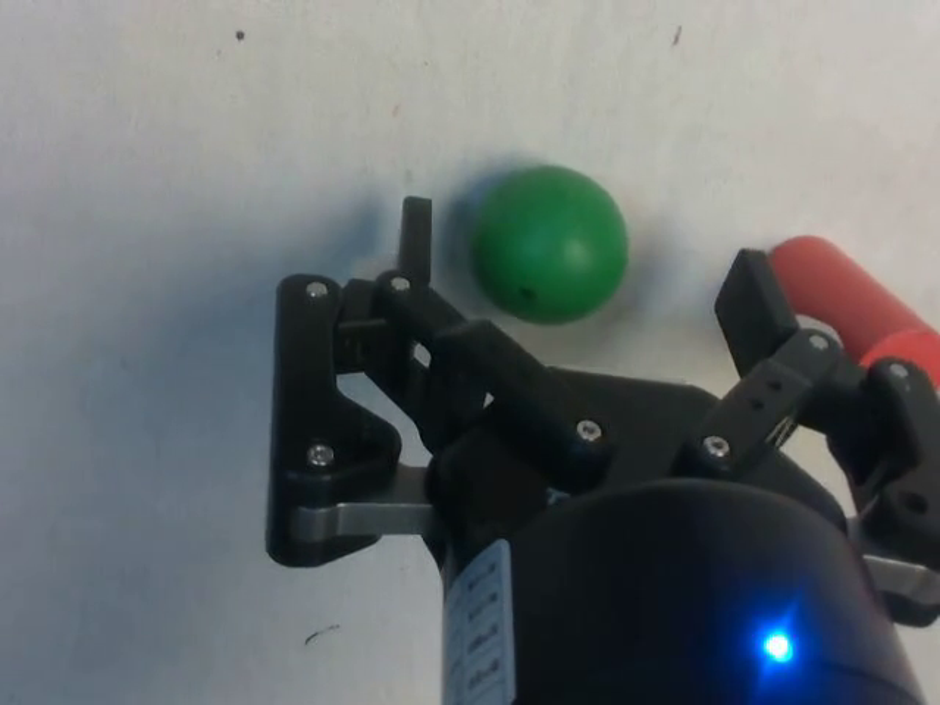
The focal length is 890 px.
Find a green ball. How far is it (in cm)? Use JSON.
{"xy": [548, 241], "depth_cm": 22.8}
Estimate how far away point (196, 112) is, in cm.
23.4
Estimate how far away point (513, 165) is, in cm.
25.4
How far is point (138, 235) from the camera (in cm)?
25.0
